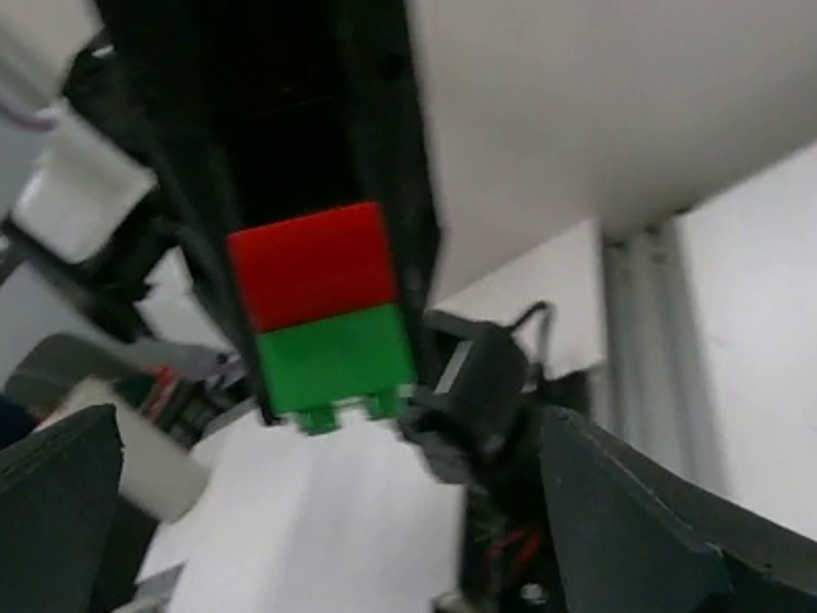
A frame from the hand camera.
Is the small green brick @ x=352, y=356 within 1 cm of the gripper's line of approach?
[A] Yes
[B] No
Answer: [B] No
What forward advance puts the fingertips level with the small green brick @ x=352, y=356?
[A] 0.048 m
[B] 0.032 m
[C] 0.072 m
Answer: [B] 0.032 m
